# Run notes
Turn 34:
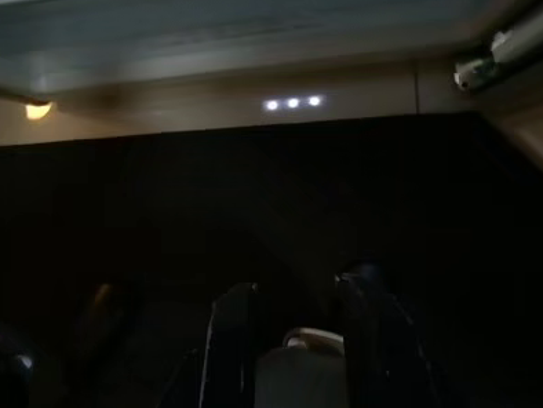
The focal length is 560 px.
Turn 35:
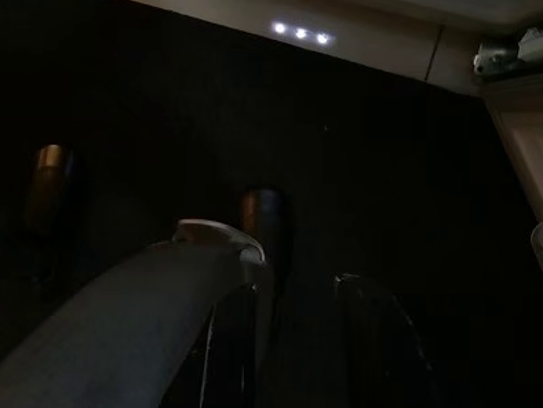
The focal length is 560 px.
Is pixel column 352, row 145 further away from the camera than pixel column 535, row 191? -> Yep.
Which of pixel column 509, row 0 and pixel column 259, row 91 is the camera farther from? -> That's pixel column 259, row 91.
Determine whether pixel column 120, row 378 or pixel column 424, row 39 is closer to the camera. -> Pixel column 120, row 378 is closest.
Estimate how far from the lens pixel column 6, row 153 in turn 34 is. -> Maybe 71.9 cm.
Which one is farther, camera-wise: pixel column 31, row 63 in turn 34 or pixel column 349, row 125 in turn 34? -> That's pixel column 349, row 125 in turn 34.
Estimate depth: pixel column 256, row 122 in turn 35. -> The depth is 65.6 cm.
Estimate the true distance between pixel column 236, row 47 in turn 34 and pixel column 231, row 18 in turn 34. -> About 9.6 cm.
